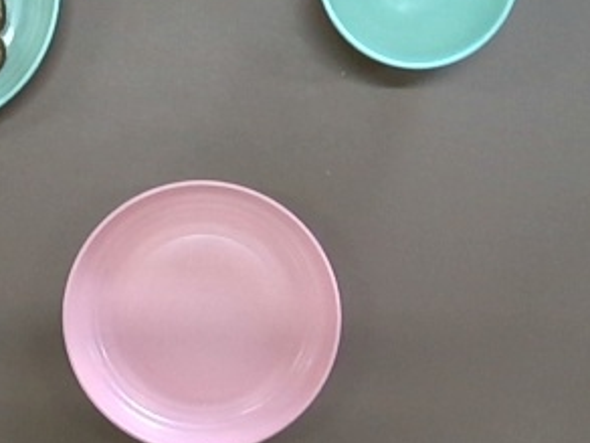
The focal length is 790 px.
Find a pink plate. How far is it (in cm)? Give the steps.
Pixel: (201, 294)
Endpoints: (63, 318), (340, 318)
Span in pixels = 340 - 63 = 277 px
Real span ≈ 19.8 cm
Depth = focal length · real span / span in pixels = 790 · 19.8 / 277 = 56.5 cm
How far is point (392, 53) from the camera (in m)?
0.547
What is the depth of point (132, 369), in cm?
58.4
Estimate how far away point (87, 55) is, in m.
0.570
